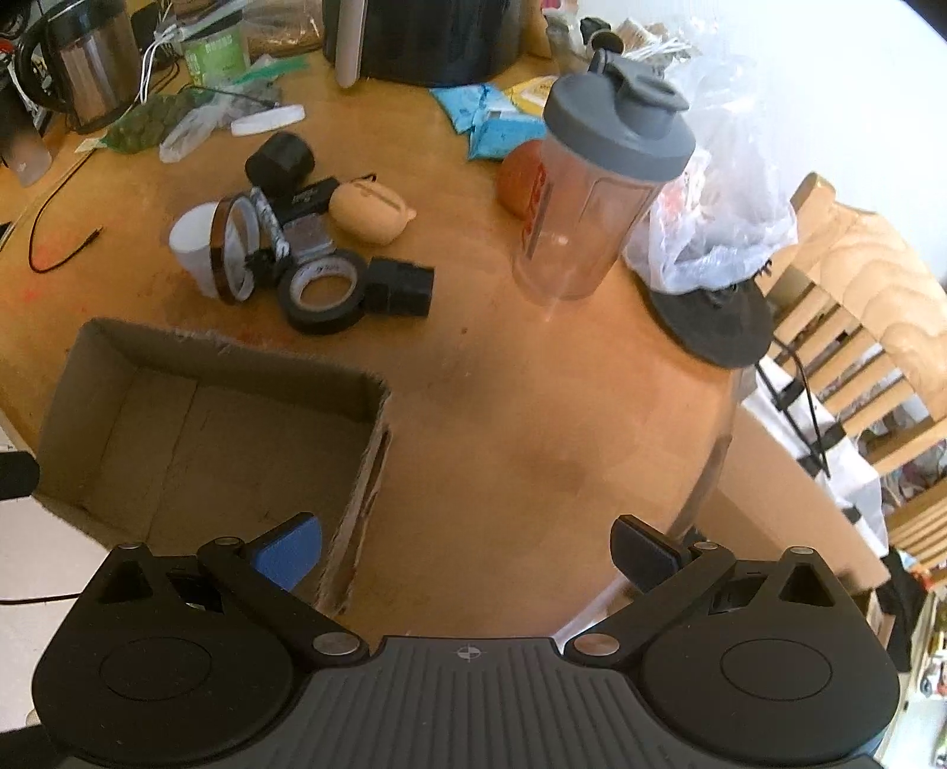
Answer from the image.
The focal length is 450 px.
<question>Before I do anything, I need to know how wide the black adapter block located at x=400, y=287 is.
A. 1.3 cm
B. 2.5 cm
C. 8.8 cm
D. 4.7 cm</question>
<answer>D</answer>
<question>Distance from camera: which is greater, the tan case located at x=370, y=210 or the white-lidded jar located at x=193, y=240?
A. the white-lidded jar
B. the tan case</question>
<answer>B</answer>
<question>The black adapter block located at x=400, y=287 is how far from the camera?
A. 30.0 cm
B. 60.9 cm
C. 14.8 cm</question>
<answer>A</answer>
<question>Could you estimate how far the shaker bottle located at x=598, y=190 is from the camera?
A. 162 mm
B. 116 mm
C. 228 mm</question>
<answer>C</answer>
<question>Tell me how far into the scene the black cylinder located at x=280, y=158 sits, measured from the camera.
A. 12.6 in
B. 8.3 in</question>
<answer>A</answer>
